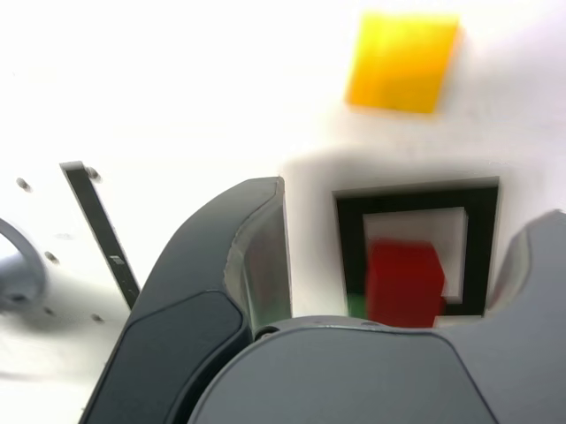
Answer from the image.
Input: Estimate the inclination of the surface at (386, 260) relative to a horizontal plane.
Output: 87 deg.
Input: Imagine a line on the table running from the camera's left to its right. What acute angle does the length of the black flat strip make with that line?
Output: 78 deg.
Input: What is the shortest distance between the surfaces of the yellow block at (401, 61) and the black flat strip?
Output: 7.4 inches.
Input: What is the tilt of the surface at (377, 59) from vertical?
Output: 86 deg.
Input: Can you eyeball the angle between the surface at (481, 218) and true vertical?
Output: 90 deg.
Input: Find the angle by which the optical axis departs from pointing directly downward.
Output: 28 deg.
